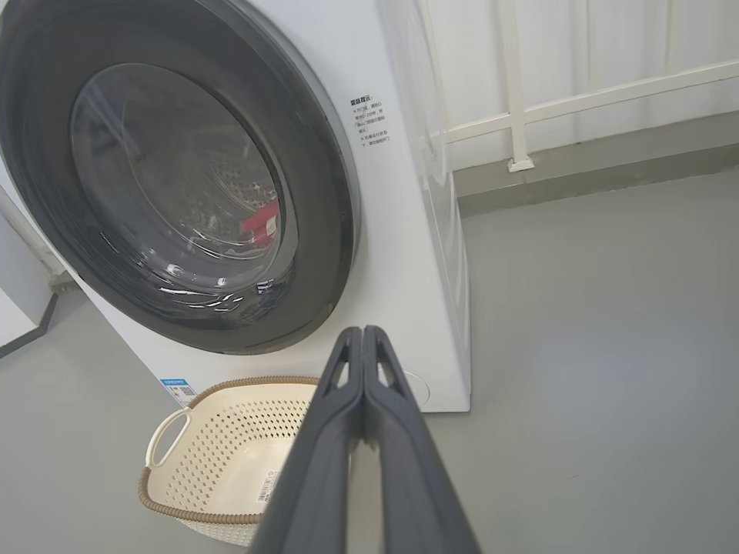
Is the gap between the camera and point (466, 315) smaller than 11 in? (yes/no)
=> No.
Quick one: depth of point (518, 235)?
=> 37.9 in.
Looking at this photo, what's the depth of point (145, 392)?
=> 34.1 in.
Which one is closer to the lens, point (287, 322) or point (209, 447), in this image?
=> Point (287, 322).
